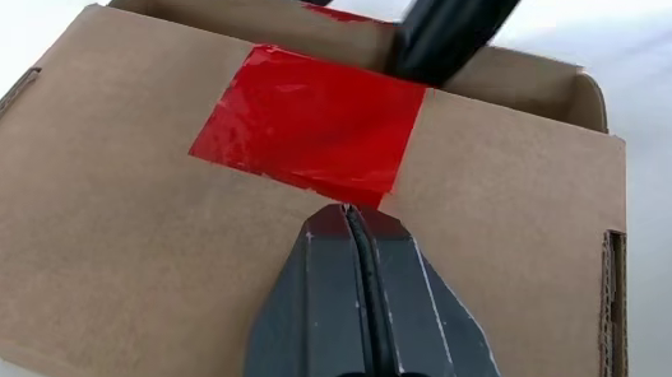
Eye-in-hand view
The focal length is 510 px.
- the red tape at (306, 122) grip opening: 4.7 centimeters
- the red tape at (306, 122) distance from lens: 12.3 centimeters
